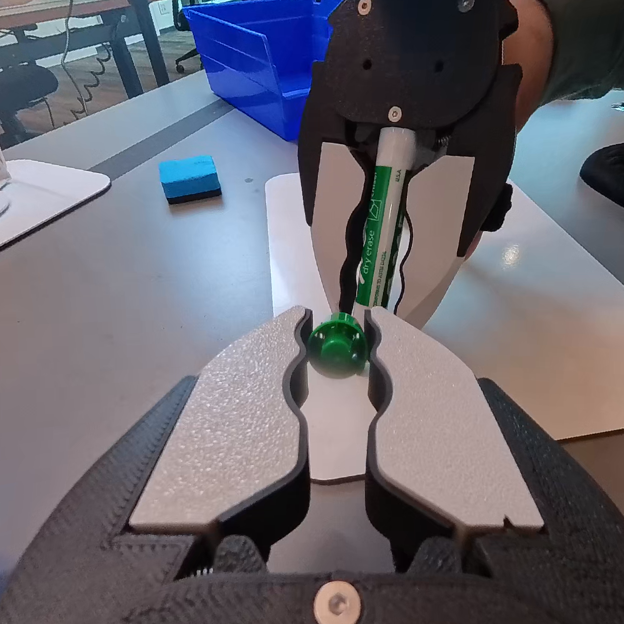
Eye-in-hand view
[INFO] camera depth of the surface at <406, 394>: 87 mm.
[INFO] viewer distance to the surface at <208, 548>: 62 mm.
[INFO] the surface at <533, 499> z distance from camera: 63 mm.
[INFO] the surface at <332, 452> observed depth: 179 mm.
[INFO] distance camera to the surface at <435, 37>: 155 mm.
